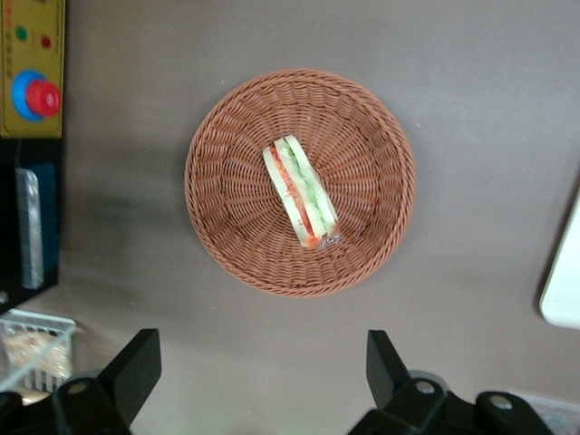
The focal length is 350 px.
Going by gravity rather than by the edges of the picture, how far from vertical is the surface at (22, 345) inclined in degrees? approx. 77°
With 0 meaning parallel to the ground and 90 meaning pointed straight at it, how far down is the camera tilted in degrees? approx. 74°
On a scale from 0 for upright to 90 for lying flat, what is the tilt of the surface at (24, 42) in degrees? approx. 2°
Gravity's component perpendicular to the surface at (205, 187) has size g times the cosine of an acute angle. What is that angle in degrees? approx. 59°
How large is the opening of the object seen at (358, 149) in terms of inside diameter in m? approx. 0.275 m
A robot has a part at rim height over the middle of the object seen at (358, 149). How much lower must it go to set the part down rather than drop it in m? approx. 0.043 m
